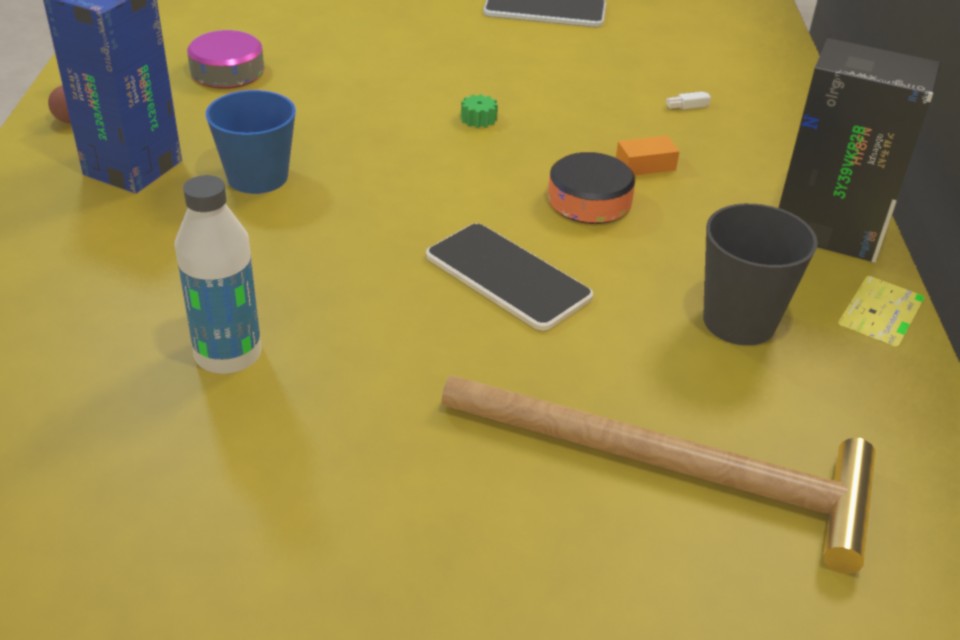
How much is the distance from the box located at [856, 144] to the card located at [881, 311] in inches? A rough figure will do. I get 6 in.
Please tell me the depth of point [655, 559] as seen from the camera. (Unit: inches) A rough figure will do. Roughly 30 in.
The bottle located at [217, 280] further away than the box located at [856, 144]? no
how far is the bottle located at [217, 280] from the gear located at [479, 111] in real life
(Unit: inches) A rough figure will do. That's roughly 18 in.
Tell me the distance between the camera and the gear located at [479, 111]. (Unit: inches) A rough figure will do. Approximately 47 in.
